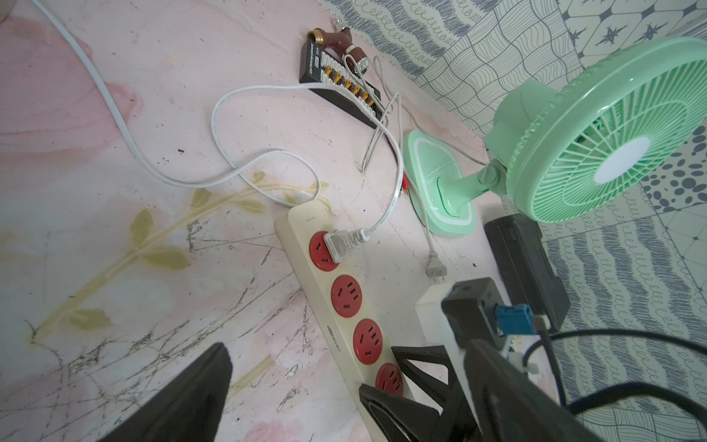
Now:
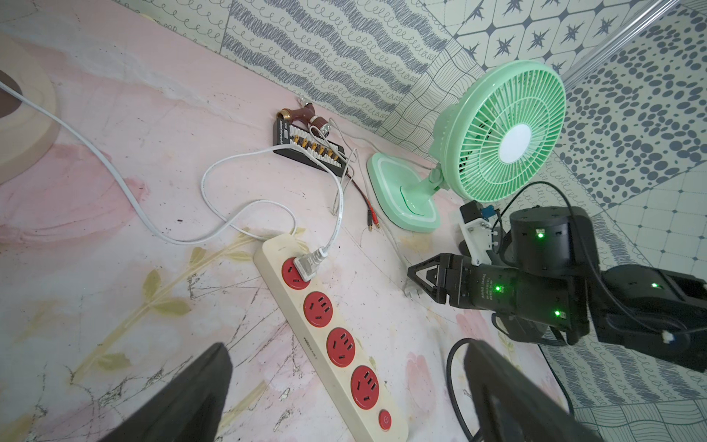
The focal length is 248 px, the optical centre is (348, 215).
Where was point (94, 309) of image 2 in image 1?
[64, 251]
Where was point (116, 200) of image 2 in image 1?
[97, 110]
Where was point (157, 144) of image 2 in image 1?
[155, 45]
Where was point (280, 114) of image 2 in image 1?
[311, 35]
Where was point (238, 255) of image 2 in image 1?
[249, 204]
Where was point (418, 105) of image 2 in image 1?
[472, 54]
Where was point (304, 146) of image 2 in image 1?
[336, 81]
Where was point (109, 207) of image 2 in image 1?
[88, 118]
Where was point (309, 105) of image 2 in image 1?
[347, 31]
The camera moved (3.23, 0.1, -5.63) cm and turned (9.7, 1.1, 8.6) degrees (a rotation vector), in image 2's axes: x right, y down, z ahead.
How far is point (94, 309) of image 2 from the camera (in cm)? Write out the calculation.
Same point in image 1: (64, 251)
Lens distortion: small
Corrected for the turn = (64, 251) rotated by (-9.7, -1.1, -8.6) degrees = (49, 343)
Shift in x = 49 - 94 = -45 px
Pixels from centre = 49 - 348 = -299 px
Depth = (focal length * move right - pixels from centre * move ahead) / shift = (248 * 3.23 - (-299) * (-5.63)) / (-45) = (801.04 - 1683.37) / (-45) = -882.33 / (-45) = 19.6 cm
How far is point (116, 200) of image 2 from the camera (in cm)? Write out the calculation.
Same point in image 1: (97, 110)
Lens distortion: small
Corrected for the turn = (97, 110) rotated by (-9.7, -1.1, -8.6) degrees = (89, 192)
Shift in x = 89 - 116 = -27 px
Pixels from centre = 89 - 348 = -259 px
Depth = (focal length * move right - pixels from centre * move ahead) / shift = (248 * 3.23 - (-259) * (-5.63)) / (-27) = (801.04 - 1458.17) / (-27) = -657.13 / (-27) = 24.3 cm
